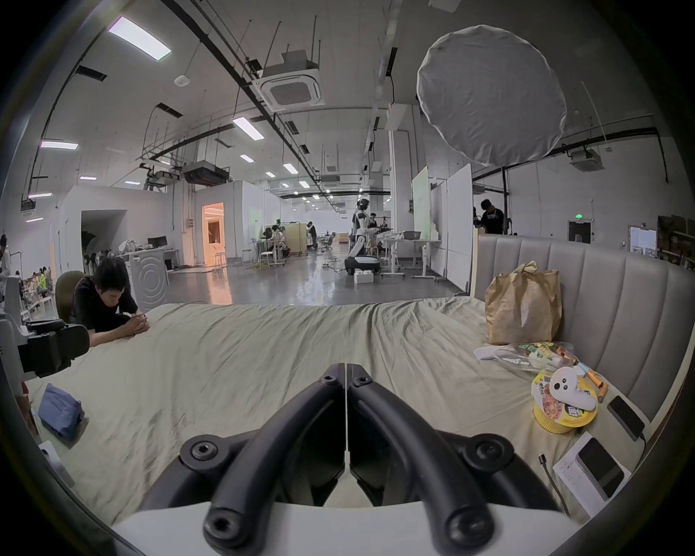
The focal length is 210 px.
Q1. How far back from the lens is the point at 191,199?
A1. 5.72m

Q2. Need to know the nearer one: the point at 181,286 or the point at 240,363.
A2. The point at 240,363

Q3. Please tell me the depth of the point at 257,219 as seen from the camera.
A3. 6.88m

Q4. Find the distance between the point at 315,359 and the point at 181,286.
A4. 4.98m

Q5. Which is the far one, the point at 315,359 or the point at 459,243?
A5. The point at 459,243

Q6. How far would I have to move to get from the point at 342,276 to the point at 240,363 in a straight line?
A6. 3.67m

Q7. How far from the camera would you say the point at 342,276 is?
A7. 4.16m

